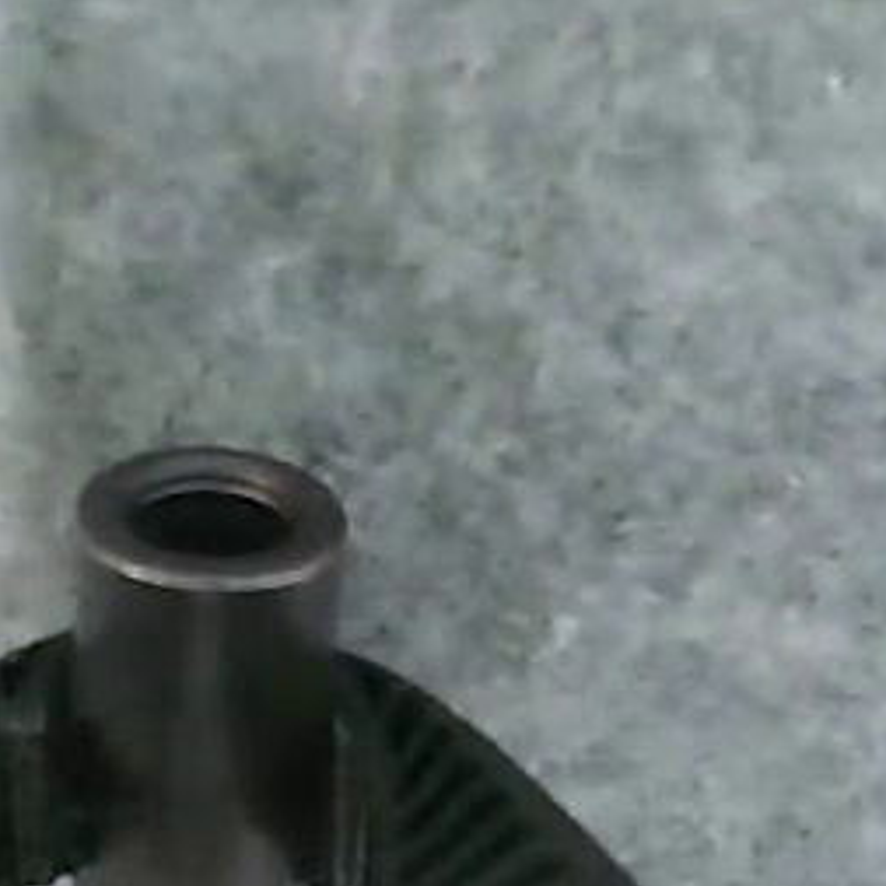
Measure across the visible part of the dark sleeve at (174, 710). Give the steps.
Physical size ~ 1.9 cm
Edges: (76, 707), (335, 715)
Size in pixels = sqrt((335 - 76)**2 + (715 - 707)**2) = 259 px
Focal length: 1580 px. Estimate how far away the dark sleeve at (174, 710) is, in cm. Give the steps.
Distance from the camera = focal length * physical size / size in pixels = 1580 * 1.9 / 259 = 11.6 cm
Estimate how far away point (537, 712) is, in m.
0.13
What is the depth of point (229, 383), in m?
0.12
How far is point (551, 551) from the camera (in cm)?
12.8
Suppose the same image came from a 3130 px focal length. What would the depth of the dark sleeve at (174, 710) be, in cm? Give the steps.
Distance from the camera = focal length * physical size / size in pixels = 3130 * 1.9 / 259 = 23.0 cm
